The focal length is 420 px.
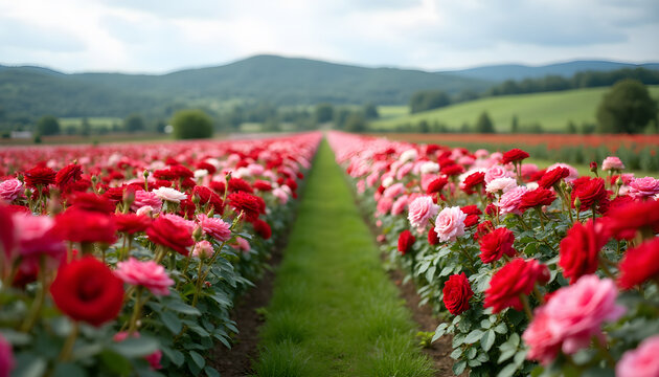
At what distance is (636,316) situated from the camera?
1180 mm

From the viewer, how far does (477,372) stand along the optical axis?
235 cm

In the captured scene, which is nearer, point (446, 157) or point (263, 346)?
point (263, 346)

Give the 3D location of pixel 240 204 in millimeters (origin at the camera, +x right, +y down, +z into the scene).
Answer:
(-509, 92, 2398)

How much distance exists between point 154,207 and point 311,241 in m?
4.49

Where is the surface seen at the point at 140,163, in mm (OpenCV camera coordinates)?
(-2428, -316, 5414)

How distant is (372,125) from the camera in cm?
7562

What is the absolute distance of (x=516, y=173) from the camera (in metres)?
3.57

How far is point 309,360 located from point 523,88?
2772 inches

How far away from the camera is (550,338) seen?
3.43 ft

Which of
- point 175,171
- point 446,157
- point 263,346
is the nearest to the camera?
point 175,171

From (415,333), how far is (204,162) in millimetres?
2366

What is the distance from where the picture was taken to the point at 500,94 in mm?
73500

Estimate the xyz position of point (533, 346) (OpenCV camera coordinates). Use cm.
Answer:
(53, 41, 108)

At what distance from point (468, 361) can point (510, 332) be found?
1.20ft

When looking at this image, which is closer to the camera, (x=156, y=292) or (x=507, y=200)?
(x=156, y=292)

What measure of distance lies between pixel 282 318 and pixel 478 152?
366 centimetres

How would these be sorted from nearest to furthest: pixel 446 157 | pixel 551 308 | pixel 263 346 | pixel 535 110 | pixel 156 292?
pixel 551 308 → pixel 156 292 → pixel 263 346 → pixel 446 157 → pixel 535 110

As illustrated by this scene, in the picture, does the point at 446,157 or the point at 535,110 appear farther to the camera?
the point at 535,110

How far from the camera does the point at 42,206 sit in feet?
8.79

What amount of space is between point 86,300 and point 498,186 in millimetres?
1981

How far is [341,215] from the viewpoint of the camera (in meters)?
8.55

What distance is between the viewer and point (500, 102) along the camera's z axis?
65.4m
